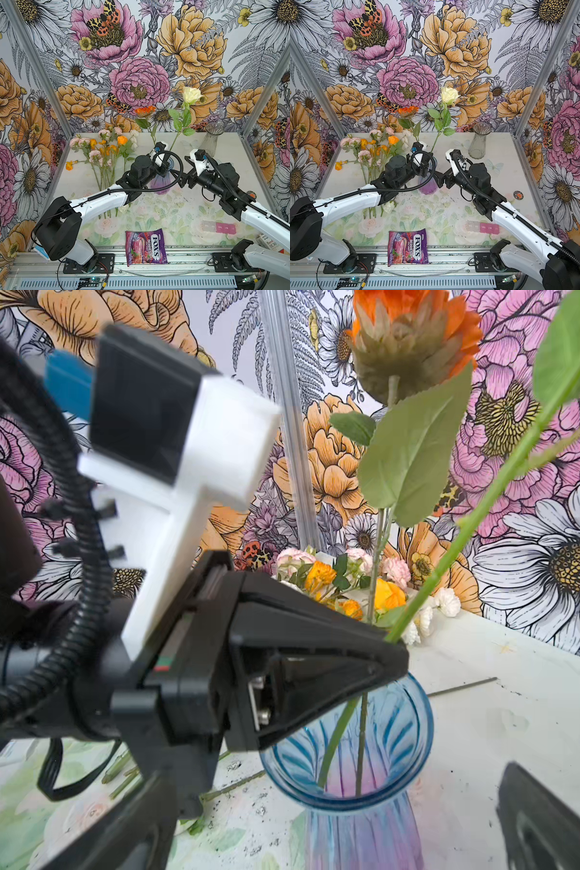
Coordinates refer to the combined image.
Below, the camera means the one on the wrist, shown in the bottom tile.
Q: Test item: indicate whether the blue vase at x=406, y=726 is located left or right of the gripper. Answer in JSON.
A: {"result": "right"}
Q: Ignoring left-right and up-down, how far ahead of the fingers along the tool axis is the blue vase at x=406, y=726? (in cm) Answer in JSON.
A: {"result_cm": 8.2}
